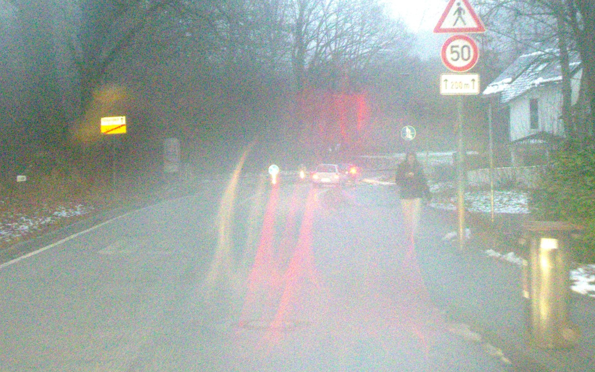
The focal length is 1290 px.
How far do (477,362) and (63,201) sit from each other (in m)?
28.5

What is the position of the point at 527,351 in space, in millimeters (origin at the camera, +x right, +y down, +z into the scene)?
(1738, 1243, 9802)

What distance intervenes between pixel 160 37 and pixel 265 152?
34.4m

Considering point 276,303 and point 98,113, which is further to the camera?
point 98,113

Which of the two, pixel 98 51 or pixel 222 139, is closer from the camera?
pixel 98 51

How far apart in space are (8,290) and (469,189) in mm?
34551

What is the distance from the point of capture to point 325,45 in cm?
2019

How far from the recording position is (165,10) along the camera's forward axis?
42769 mm

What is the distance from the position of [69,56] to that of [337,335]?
112 ft

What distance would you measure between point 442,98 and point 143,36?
2412 centimetres

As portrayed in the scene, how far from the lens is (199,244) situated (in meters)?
44.8

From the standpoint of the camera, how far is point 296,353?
1077cm

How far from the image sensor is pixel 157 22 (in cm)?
3653

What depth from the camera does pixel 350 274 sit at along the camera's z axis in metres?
18.3

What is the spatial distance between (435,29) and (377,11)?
939 millimetres

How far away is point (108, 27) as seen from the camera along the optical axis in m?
41.7

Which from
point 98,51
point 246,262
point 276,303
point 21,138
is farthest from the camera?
point 98,51

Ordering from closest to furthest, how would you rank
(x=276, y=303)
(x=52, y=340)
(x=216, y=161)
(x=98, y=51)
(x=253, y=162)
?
(x=52, y=340) → (x=276, y=303) → (x=98, y=51) → (x=216, y=161) → (x=253, y=162)

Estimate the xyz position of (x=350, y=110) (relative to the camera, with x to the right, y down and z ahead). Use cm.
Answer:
(84, -118, 2038)

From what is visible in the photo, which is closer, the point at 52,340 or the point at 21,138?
the point at 52,340

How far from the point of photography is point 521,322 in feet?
38.4

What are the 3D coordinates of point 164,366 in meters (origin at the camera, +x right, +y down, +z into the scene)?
(-1.01, 1.37, 9.87)

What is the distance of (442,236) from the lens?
2037cm
